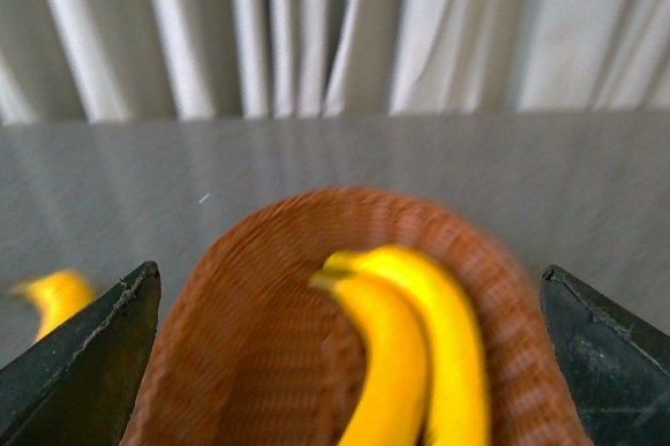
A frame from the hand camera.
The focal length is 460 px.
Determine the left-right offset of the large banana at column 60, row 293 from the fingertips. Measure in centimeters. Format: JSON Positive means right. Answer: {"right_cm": -20.0}
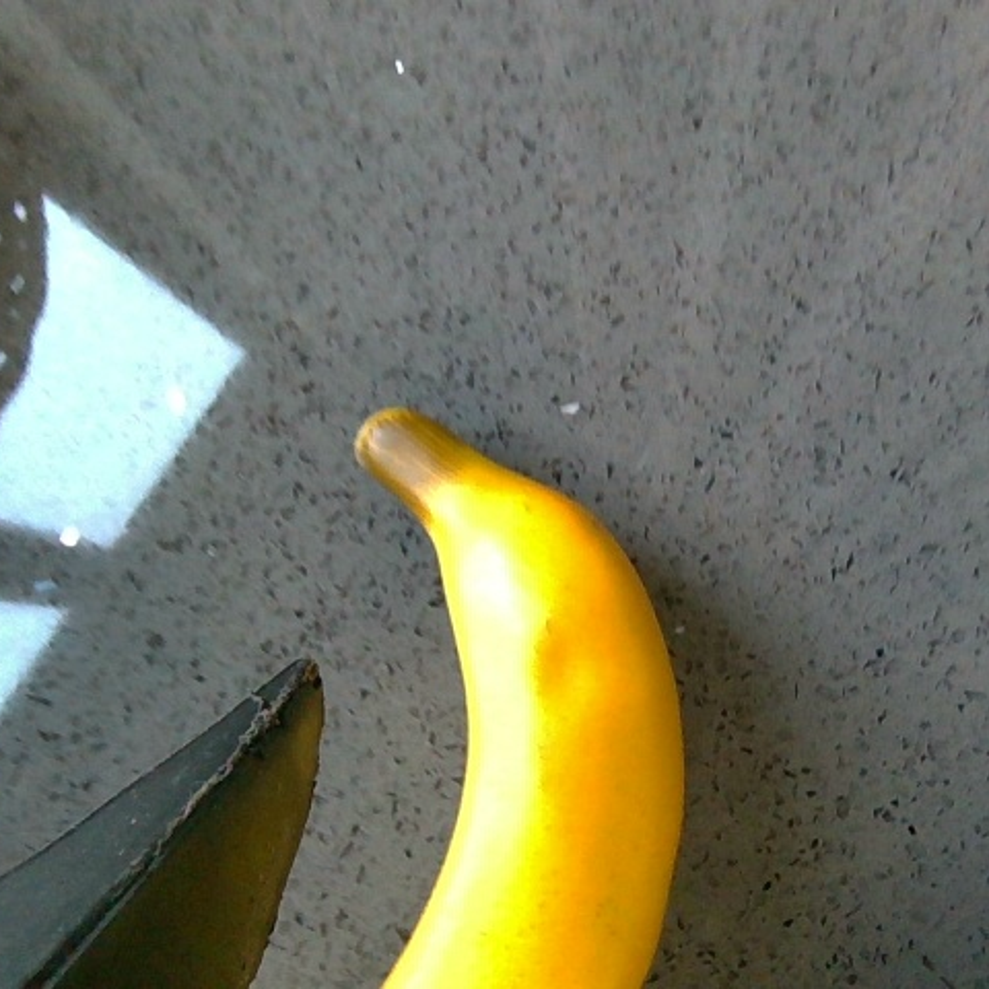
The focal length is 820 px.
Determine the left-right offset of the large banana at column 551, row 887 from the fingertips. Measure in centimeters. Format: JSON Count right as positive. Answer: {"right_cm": -1.5}
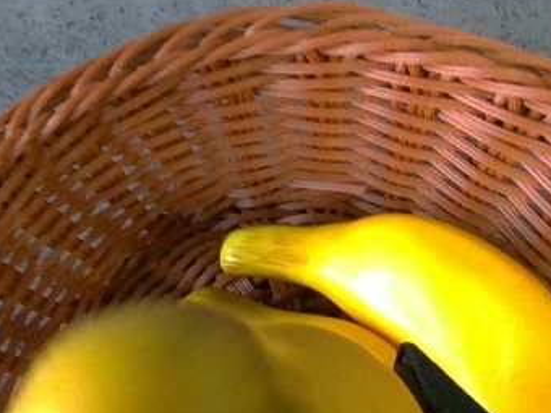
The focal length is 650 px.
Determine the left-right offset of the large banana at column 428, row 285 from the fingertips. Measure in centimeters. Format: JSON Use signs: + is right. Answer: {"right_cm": 4.2}
